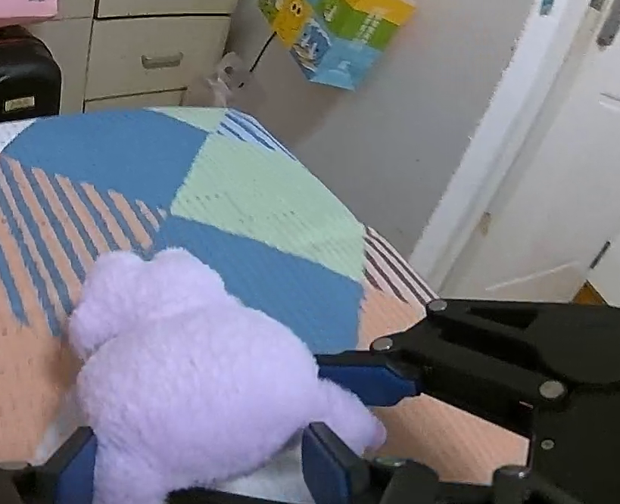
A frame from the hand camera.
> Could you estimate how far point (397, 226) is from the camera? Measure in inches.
39.8 inches
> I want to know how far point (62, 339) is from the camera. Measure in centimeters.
23.7 centimeters
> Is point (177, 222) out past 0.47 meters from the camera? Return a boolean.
false
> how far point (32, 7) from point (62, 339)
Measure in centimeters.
70.1 centimeters
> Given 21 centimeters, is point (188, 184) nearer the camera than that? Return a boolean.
false
